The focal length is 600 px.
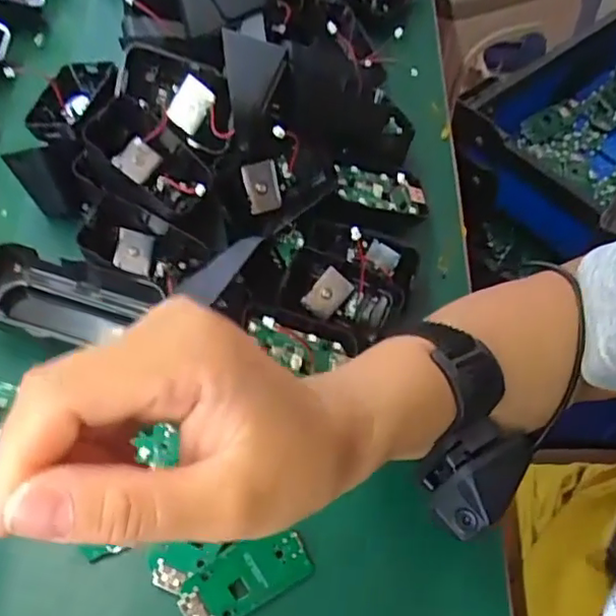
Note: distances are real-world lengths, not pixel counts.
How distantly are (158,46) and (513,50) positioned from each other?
1580mm

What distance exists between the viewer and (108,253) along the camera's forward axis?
351 mm

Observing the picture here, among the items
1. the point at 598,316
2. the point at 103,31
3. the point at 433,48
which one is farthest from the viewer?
the point at 433,48

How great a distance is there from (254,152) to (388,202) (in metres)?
0.091

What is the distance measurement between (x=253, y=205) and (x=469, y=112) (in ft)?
1.204

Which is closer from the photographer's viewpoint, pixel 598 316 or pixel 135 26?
pixel 598 316

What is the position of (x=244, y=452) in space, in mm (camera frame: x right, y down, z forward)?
(-18, 41, 162)

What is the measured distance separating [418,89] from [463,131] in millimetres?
162

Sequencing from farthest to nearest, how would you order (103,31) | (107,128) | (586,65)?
(586,65)
(103,31)
(107,128)

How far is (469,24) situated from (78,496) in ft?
3.860

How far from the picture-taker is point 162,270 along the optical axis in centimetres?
36.9

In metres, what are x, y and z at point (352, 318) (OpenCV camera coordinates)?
(0.027, 0.009, 0.368)

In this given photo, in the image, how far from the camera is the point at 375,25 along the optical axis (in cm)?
55.6

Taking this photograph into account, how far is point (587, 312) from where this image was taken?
12.35 inches

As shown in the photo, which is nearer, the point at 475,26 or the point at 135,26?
the point at 135,26

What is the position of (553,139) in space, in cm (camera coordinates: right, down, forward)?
(29.3, -19.2, 75.8)

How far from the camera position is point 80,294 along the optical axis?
14.30 inches

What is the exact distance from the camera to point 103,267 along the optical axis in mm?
351

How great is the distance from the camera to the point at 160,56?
1.269 feet

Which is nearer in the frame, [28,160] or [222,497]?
[222,497]

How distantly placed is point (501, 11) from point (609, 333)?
3.451 feet

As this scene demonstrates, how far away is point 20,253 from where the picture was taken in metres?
0.362

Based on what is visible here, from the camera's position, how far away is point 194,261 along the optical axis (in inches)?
15.11
